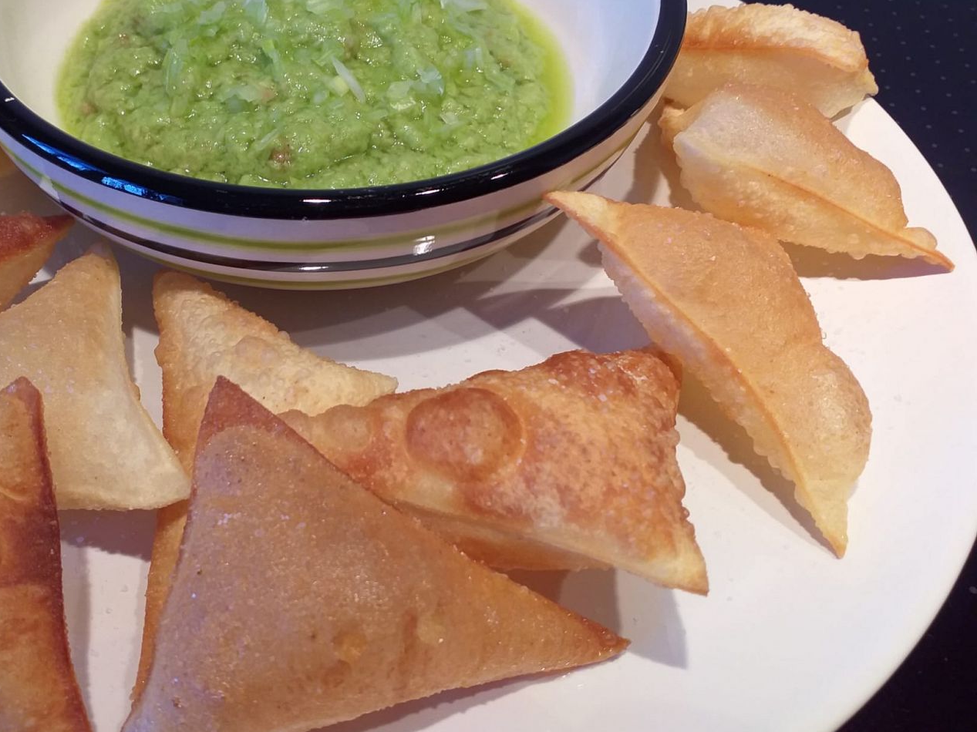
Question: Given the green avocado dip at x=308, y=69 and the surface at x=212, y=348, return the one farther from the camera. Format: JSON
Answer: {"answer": "green avocado dip at x=308, y=69"}

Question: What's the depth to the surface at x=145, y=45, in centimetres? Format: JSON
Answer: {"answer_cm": 28.5}

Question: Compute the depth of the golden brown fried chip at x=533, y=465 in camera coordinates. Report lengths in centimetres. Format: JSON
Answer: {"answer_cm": 20.3}

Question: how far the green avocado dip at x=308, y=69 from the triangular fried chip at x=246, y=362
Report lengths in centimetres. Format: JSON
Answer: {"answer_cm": 6.9}

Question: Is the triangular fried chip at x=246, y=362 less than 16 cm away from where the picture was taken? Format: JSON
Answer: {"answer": false}

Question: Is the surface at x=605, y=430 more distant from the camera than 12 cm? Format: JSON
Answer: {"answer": true}

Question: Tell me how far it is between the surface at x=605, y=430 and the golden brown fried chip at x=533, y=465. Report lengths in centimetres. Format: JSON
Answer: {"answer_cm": 1.3}

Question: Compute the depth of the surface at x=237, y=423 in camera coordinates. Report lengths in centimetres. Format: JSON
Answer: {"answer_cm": 20.0}

